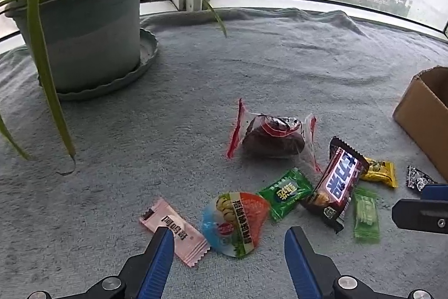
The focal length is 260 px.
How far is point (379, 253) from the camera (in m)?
0.169
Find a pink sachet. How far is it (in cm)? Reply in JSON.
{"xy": [190, 244], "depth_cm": 16.3}
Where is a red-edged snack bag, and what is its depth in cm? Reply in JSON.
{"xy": [266, 136], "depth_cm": 19.3}
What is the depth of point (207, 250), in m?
0.163
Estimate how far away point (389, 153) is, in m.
0.233
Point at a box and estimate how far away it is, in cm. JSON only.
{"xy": [441, 111], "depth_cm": 19.8}
